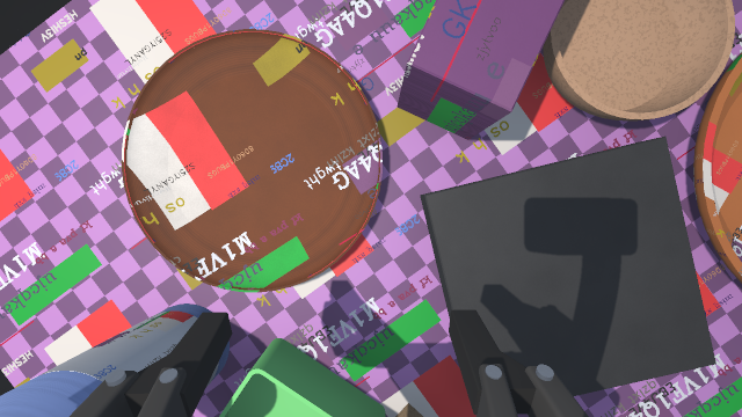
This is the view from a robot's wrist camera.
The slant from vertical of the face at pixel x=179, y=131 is 89°.
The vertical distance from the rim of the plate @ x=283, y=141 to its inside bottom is 0.9cm.
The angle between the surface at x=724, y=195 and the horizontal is 0°.
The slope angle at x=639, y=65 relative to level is 0°.
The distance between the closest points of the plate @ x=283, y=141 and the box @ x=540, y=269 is 2.6cm.
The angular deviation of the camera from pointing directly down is 2°.
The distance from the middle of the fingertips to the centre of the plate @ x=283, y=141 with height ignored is 9.5cm.
